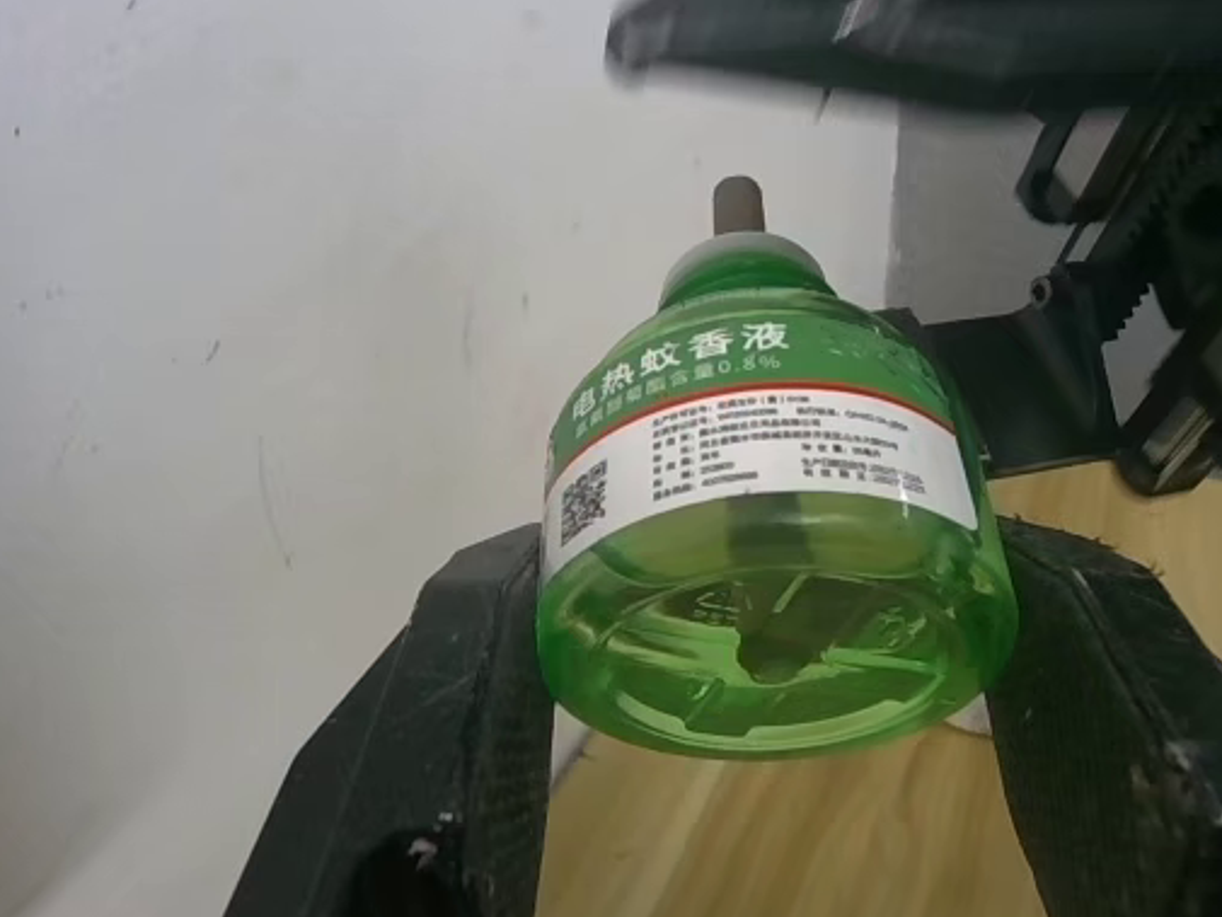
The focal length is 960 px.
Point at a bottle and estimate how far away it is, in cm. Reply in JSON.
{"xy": [758, 533], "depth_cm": 6.7}
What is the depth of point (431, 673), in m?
0.071
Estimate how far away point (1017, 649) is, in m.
0.084
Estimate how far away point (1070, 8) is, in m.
0.071
